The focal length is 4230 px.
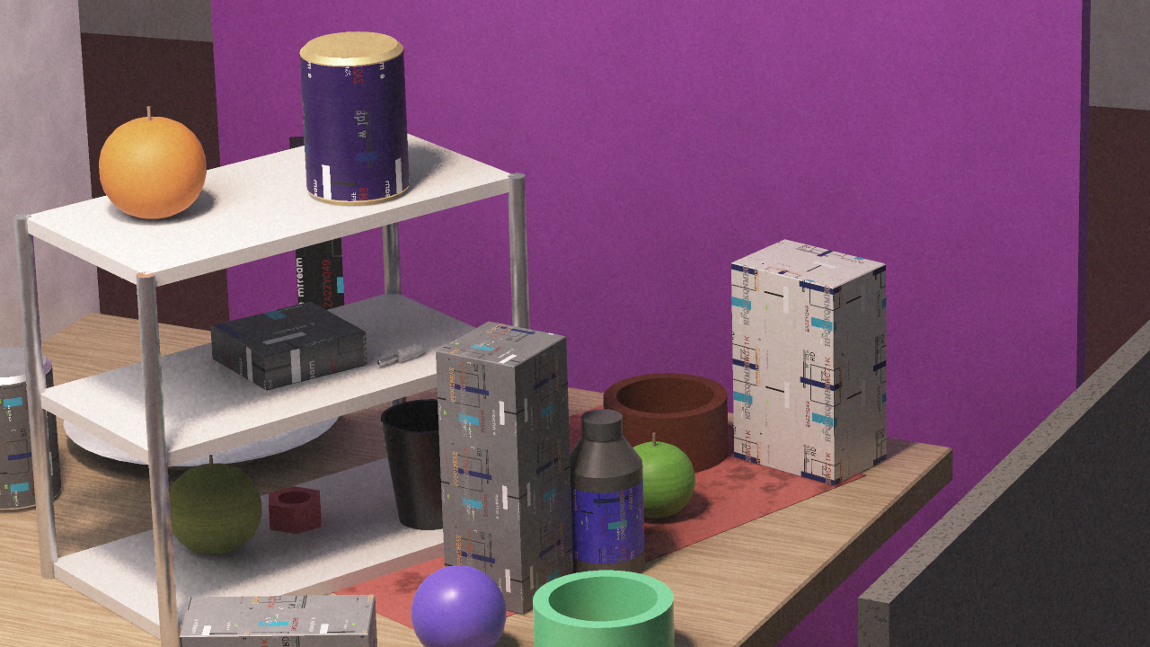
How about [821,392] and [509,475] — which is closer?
[509,475]

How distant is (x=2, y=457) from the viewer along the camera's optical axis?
126.59 inches

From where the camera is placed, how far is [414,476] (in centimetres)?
313.2

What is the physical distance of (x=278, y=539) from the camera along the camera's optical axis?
314.3 centimetres

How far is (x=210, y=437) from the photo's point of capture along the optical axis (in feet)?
9.77

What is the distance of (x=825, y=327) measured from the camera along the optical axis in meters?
3.20

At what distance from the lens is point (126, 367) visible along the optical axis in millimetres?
3110

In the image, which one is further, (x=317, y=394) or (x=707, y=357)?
(x=707, y=357)

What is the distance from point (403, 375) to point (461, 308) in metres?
0.70

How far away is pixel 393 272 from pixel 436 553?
0.24 metres

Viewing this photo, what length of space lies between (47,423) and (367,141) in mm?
319

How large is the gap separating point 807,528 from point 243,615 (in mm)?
496

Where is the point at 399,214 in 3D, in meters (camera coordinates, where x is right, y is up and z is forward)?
(-0.125, 0.078, 3.023)

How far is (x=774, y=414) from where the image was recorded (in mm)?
3256

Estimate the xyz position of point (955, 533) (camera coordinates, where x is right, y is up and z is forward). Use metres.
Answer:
(0.233, -0.128, 2.591)

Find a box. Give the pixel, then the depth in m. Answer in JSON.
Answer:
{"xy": [506, 457], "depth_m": 2.993}

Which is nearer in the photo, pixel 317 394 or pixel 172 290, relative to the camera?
pixel 317 394

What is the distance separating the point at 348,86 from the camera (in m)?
2.99

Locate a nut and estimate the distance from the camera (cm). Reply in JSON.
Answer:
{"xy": [295, 509], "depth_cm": 314.5}
